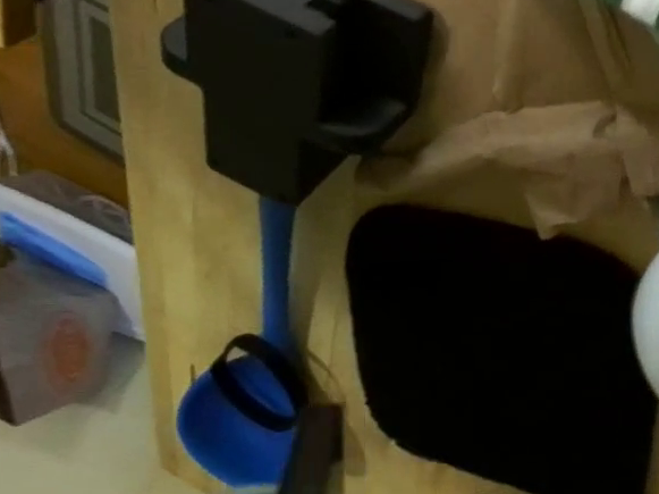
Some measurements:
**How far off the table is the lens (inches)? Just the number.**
10.8

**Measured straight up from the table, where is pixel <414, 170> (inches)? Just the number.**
0.7

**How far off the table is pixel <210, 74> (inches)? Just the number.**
1.8

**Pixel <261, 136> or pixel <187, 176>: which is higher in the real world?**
pixel <261, 136>

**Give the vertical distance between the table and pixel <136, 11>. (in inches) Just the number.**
0.0

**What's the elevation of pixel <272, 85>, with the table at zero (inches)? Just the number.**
1.8

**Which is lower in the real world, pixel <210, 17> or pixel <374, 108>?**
pixel <374, 108>

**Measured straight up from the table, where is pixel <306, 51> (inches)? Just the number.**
1.8

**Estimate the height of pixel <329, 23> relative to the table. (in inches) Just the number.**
1.5

